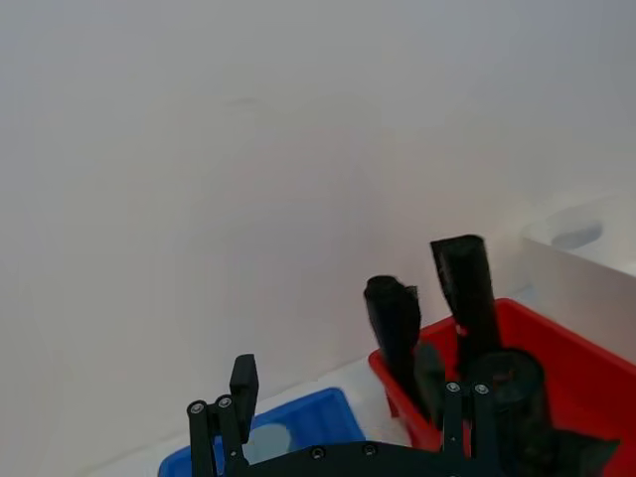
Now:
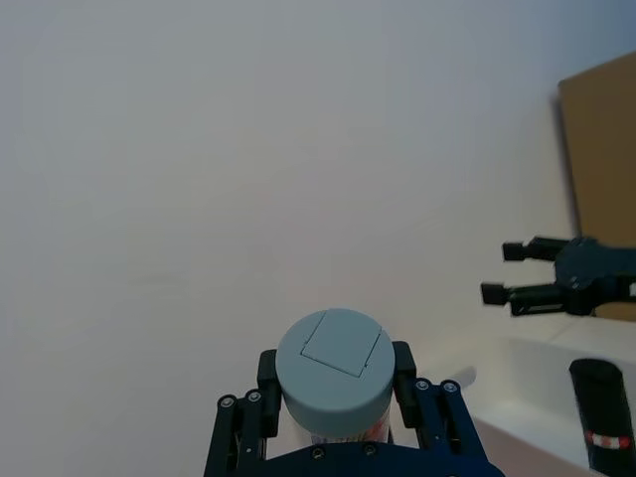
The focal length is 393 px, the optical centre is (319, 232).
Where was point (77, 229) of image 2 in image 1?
[168, 46]
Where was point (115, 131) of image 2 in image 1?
out of view
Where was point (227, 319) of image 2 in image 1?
[320, 149]
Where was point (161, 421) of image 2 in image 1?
[261, 242]
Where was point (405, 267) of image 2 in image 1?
[530, 103]
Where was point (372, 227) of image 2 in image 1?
[491, 50]
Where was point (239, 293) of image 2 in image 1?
[333, 122]
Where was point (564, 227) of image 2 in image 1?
out of view
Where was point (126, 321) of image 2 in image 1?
[223, 144]
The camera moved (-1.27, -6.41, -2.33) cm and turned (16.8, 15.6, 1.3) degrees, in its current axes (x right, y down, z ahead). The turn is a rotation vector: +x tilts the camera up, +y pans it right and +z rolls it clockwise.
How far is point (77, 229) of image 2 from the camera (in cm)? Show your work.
Match in image 1: (168, 46)
Lens distortion: small
With the camera's turn undone = (168, 46) rotated by (-16.8, -15.6, -1.3) degrees = (46, 161)
Shift in y = 161 − 229 = -68 px
Pixels from centre = 161 − 232 = -71 px
Depth = (focal length × move down − pixels from centre × move ahead) / shift = (393 × (-6.41) − (-71) × (-2.33)) / (-68) = (-2519.13 − 165.43) / (-68) = -2684.56 / (-68) = 39.5 cm
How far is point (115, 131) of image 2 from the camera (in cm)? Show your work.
Match in image 1: out of view, so can't triangulate
Depth by eye ≈ 40.8 cm
